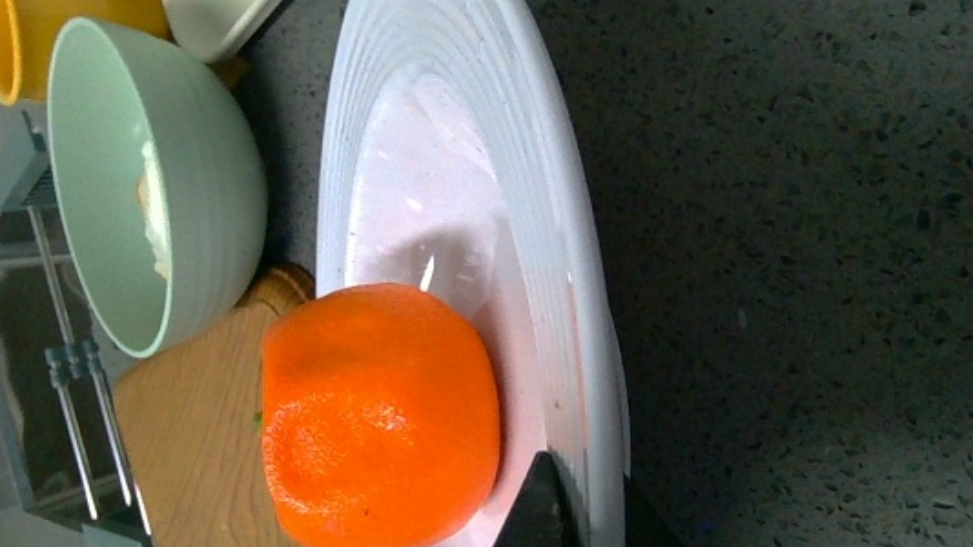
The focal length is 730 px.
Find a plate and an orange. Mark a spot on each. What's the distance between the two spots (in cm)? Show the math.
Plate: at (454, 196), depth: about 18.4 cm
Orange: at (381, 433), depth: about 15.4 cm
Offset across the image: about 5.7 cm
Depth offset = 18.4 - 15.4 = 3.0 cm
Total distance = sqrt(offset across the image^2 + depth offset^2) = sqrt(5.7^2 + 3.0^2) = 6.4 cm
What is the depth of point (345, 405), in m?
0.154
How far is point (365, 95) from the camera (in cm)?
19.6
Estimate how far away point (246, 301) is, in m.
0.327
